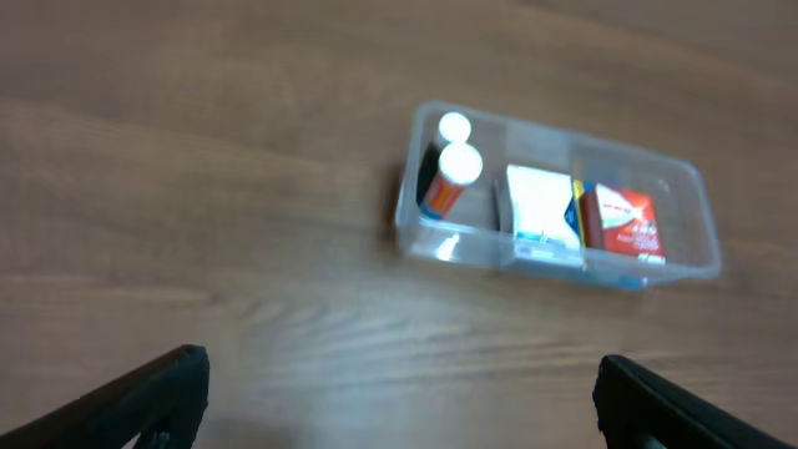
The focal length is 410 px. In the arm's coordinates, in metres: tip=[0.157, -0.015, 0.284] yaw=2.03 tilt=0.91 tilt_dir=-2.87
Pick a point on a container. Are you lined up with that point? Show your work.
Container: pixel (461, 238)
Where the gripper would land if lowered straight down: (319, 399)
Error right in the image ≈ 0.109 m
Error up in the image ≈ 0.133 m
Image right, in the arm's axes = (cos(yaw), sin(yaw)) = (cos(2.03), sin(2.03)) = (-0.443, 0.896)
Image up, in the arm's axes = (-sin(yaw), cos(yaw)) = (-0.896, -0.443)
Move = error right × image right + error up × image up = 0.109 × (-0.443, 0.896) + 0.133 × (-0.896, -0.443) = (-0.167, 0.039) m
Target = tip + move = (0.157, -0.015) + (-0.167, 0.039) = (-0.010, 0.024) m
Length of the move = √((-0.167)² + 0.039²) = 0.171 m
Lined up (within 0.02 m)? 0.171 ≥ 0.02, so no
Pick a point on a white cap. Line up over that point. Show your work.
White cap: pixel (458, 162)
Where the gripper would land if lowered straight down: (319, 399)
Error right in the image ≈ 0.083 m
Error up in the image ≈ 0.169 m
Image right, in the arm's axes = (cos(yaw), sin(yaw)) = (cos(2.03), sin(2.03)) = (-0.443, 0.896)
Image up, in the arm's axes = (-sin(yaw), cos(yaw)) = (-0.896, -0.443)
Move = error right × image right + error up × image up = 0.083 × (-0.443, 0.896) + 0.169 × (-0.896, -0.443) = (-0.188, 0.000) m
Target = tip + move = (0.157, -0.015) + (-0.188, 0.000) = (-0.031, -0.015) m
Length of the move = √((-0.188)² + 0.000²) = 0.188 m
Lined up to begin with (within 0.02 m)? 0.188 ≥ 0.02, so no
